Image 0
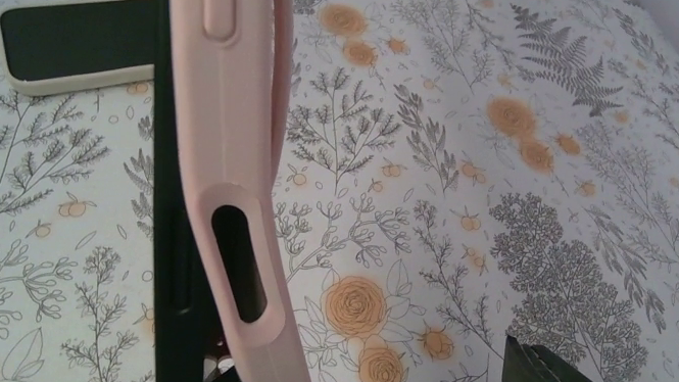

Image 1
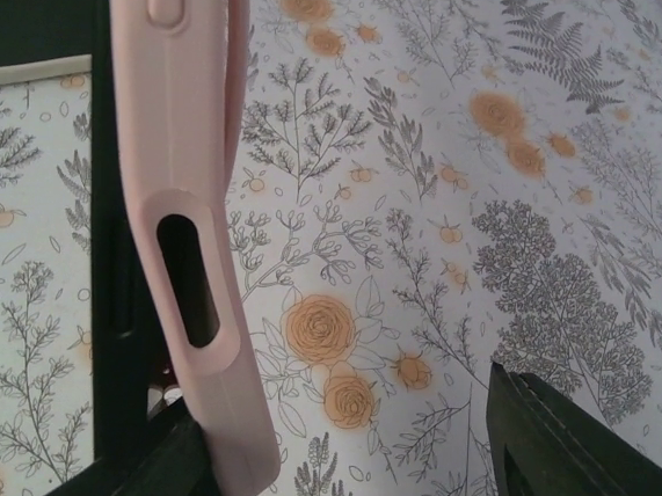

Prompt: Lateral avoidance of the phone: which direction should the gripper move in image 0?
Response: right

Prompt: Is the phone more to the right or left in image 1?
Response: left

